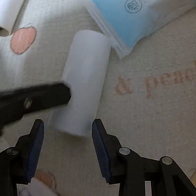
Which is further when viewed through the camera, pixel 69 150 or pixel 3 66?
pixel 3 66

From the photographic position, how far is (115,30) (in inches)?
6.00

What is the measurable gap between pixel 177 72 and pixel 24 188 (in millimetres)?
209

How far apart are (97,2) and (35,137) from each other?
0.542ft

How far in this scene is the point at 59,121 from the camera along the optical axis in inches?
5.03

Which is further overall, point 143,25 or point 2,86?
point 2,86

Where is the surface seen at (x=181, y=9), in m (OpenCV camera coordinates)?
(0.115, -0.105, 0.145)

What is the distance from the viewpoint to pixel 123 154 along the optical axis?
8.1cm

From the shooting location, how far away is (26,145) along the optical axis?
0.258 feet

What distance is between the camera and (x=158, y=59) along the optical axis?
0.147 metres

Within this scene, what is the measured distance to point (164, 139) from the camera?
13.3 centimetres

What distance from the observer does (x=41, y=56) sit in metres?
0.181

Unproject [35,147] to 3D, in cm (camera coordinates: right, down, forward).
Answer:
(-3.7, 3.2, 8.4)

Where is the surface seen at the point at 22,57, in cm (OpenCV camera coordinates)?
(-10.7, -5.7, 18.8)

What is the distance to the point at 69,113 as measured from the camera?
0.128 metres

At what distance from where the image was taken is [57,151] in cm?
15.2

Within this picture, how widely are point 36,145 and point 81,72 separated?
7.5cm

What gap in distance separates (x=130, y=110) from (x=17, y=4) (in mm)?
250

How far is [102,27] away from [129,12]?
0.037m

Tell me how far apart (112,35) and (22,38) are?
0.463 ft

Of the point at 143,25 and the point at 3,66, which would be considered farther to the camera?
the point at 3,66
